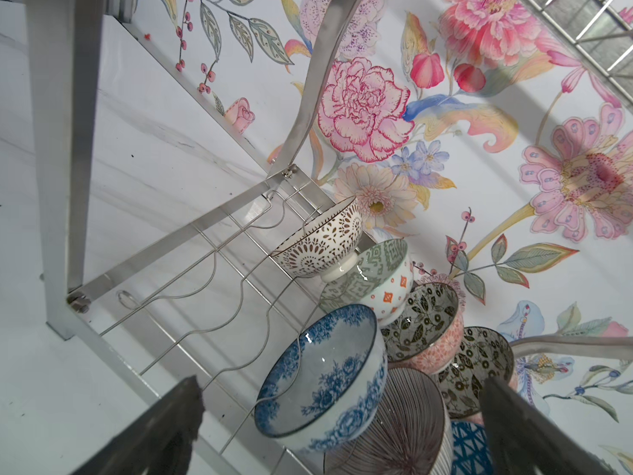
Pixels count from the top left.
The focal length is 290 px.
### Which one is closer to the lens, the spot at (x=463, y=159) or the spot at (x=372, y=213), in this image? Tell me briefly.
The spot at (x=463, y=159), it seems.

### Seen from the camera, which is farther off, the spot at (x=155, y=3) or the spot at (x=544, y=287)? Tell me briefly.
That would be the spot at (x=155, y=3).

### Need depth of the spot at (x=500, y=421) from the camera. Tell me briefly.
The depth is 8.2 cm.

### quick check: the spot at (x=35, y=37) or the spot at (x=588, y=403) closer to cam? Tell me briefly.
The closer one is the spot at (x=35, y=37).

